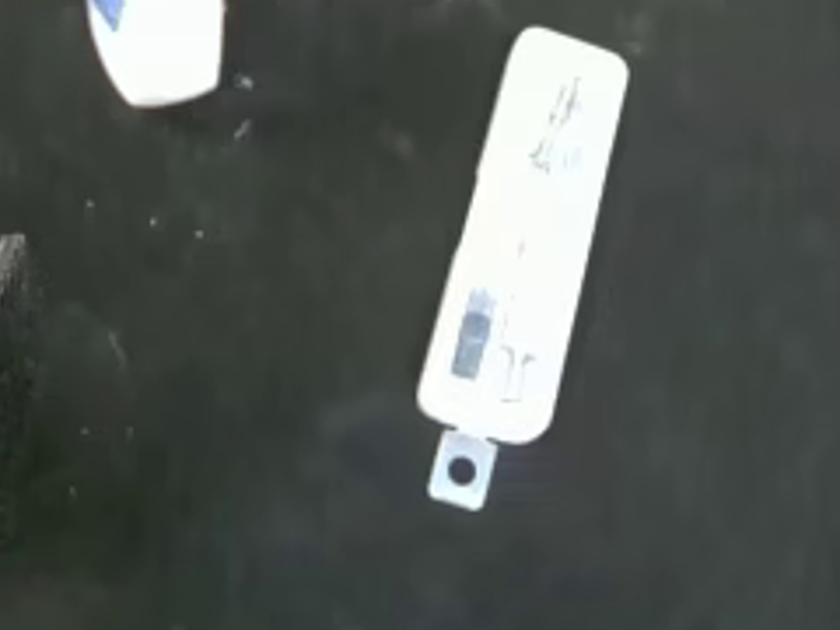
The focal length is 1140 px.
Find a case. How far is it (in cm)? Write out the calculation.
Position in the image: (533, 229)
Endpoints: (453, 257), (583, 286)
Apparent size = sqrt((583 - 453)^2 + (286 - 257)^2) = 133 px
True size: about 3.8 cm
Depth = focal length * true size / apparent size = 1140 * 3.8 / 133 = 32.6 cm
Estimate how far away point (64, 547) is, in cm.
28.0
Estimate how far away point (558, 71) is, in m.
0.348
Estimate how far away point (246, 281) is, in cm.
31.2
